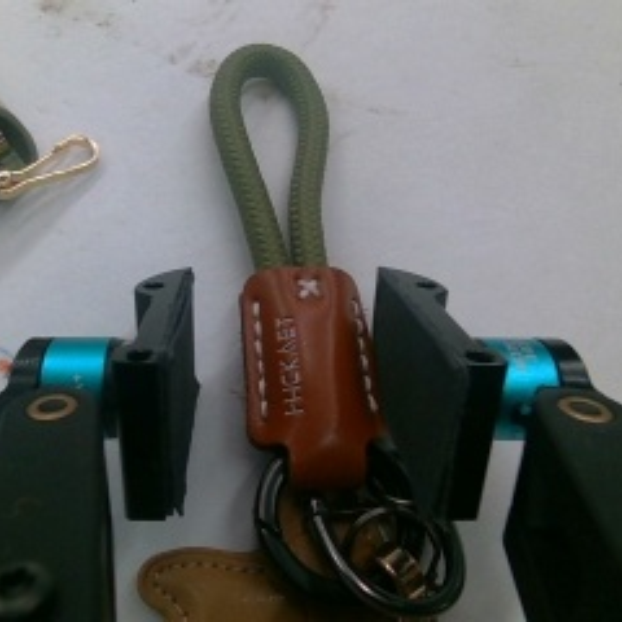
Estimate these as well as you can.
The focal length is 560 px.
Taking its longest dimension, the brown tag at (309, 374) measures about 3.9 cm.
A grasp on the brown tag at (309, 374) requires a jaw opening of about 2.2 cm.
